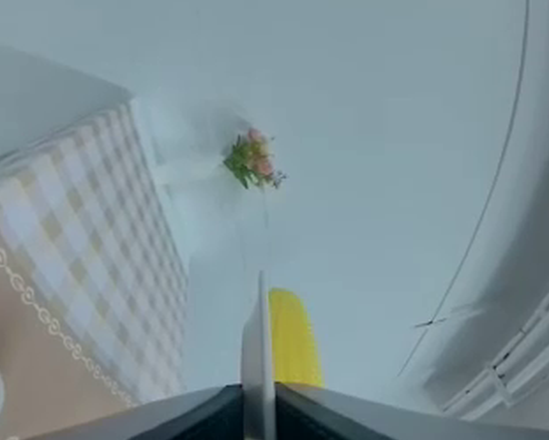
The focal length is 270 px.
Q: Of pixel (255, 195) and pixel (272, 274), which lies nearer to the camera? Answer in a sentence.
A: Pixel (255, 195) is closer to the camera.
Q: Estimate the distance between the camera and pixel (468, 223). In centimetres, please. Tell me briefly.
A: Estimated at 112 cm.
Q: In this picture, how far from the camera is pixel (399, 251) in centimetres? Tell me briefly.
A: Looks like 115 cm.
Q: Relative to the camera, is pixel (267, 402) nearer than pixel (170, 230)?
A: yes
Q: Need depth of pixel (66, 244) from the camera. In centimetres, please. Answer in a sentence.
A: I'd say 28 cm.
